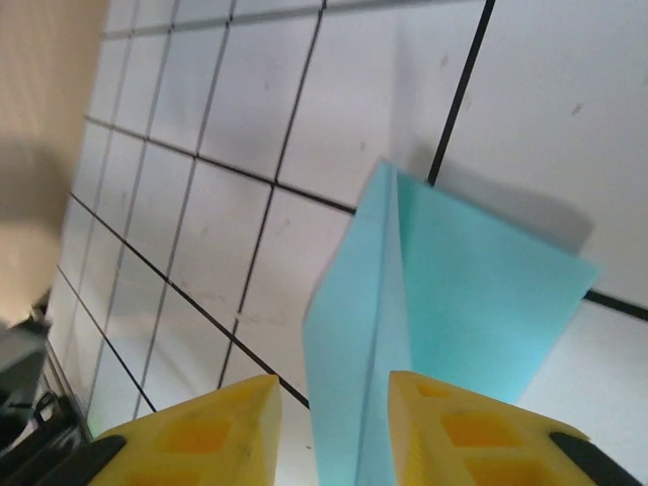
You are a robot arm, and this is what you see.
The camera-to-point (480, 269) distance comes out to 150 mm.
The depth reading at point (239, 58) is 274 mm.
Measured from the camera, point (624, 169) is 122 mm away.
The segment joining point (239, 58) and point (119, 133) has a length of 212 mm.
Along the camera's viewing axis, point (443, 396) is 76 mm out.
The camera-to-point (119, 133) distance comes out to 417 mm.
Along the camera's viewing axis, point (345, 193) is 198 mm out.
